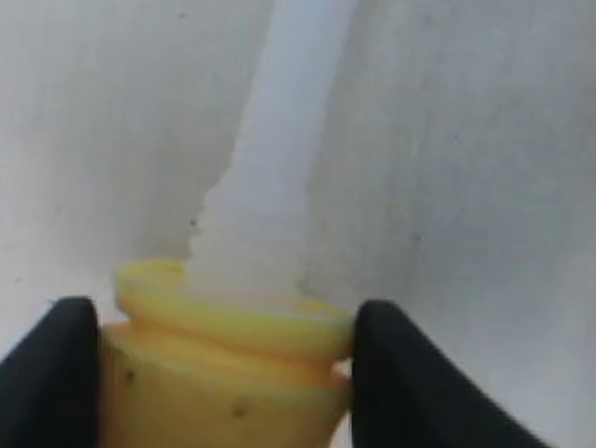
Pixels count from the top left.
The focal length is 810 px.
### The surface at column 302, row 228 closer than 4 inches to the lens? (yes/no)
No.

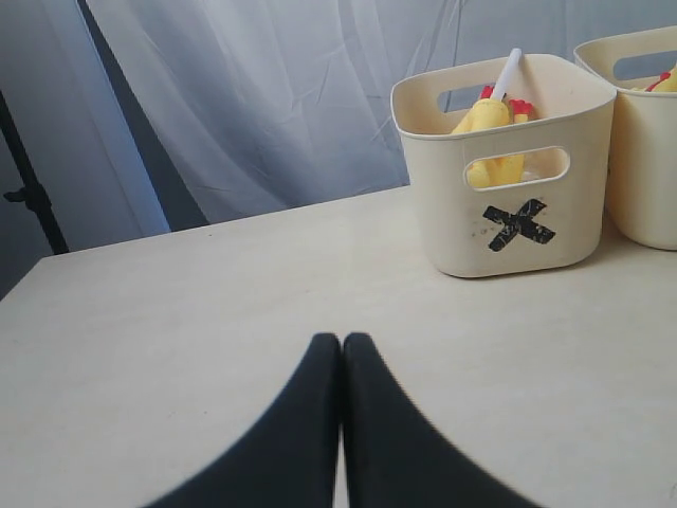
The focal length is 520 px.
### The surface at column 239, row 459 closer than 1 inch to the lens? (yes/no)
No.

